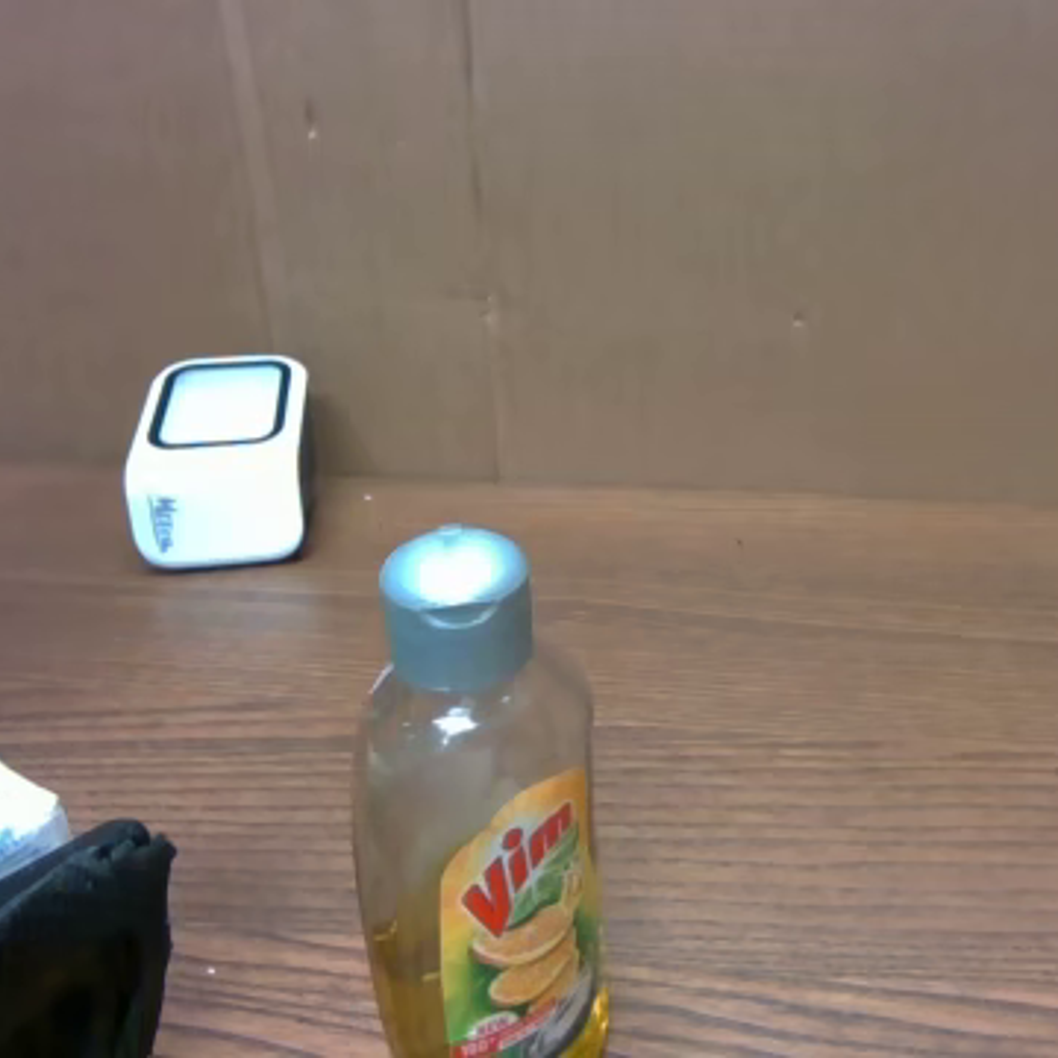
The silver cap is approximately 3.0 cm in width.
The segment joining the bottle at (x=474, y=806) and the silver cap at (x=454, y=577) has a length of 5.1 cm.
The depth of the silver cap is 19.5 cm.
